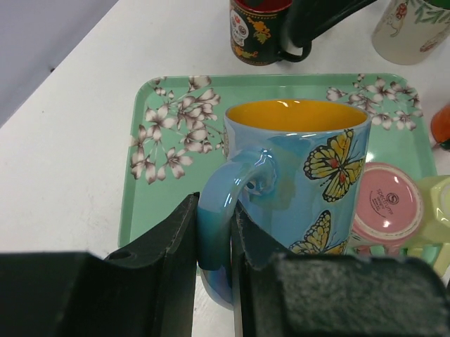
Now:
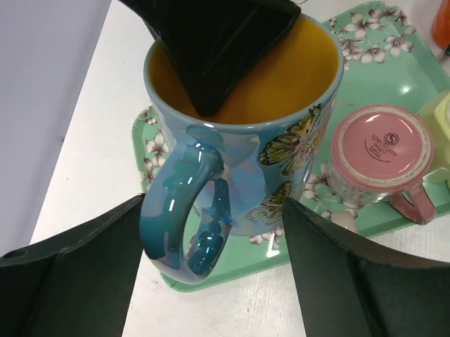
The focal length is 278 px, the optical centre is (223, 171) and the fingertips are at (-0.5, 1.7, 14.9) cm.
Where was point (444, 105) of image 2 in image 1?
[440, 186]
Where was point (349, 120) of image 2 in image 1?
[365, 169]
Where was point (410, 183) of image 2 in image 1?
[395, 242]
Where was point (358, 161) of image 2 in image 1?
[360, 207]
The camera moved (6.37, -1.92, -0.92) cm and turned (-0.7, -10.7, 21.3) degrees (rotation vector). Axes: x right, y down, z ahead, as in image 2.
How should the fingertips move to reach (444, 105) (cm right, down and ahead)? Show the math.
Match in image 1: (440, 186)
Lens distortion: small
With the camera's turn undone = (440, 186) rotated by (0.7, 10.7, -21.3) degrees = (526, 79)
Parallax in x = 526 - 444 = 82 px
Pixels from centre = 526 - 223 = 303 px
Depth = (focal length × move right - pixels from centre × move ahead) / parallax = (278 × 6.37 - 303 × (-0.92)) / 82 = (1770.86 - (-278.76)) / 82 = 2049.62 / 82 = 25.0 cm
Right of the camera ≈ 20.2 cm
Down from the camera ≈ -6.0 cm
From the fingertips = (right, down, depth) - fingertips = (20.2, -6.0, 25.0) - (-0.5, 1.7, 14.9) = (20.7, -7.7, 10.1) cm
Would the fingertips close on that exact spot? no
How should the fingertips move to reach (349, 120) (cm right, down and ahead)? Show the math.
Match in image 1: (365, 169)
Lens distortion: small
With the camera's turn undone = (365, 169) rotated by (0.7, 10.7, -21.3) degrees = (424, 97)
Parallax in x = 424 - 349 = 75 px
Pixels from centre = 424 - 223 = 201 px
Depth = (focal length × move right - pixels from centre × move ahead) / parallax = (278 × 6.37 - 201 × (-0.92)) / 75 = (1770.86 - (-184.92)) / 75 = 1955.78 / 75 = 26.1 cm
Right of the camera = (x - centre x) × depth / focal length = (349 - 223) × 26.1 / 278 = 11.8 cm
Down from the camera = (y - centre y) × depth / focal length = (120 - 171) × 26.1 / 278 = -4.8 cm
From the fingertips = (right, down, depth) - fingertips = (11.8, -4.8, 26.1) - (-0.5, 1.7, 14.9) = (12.3, -6.5, 11.2) cm
Would the fingertips close on that exact spot? no
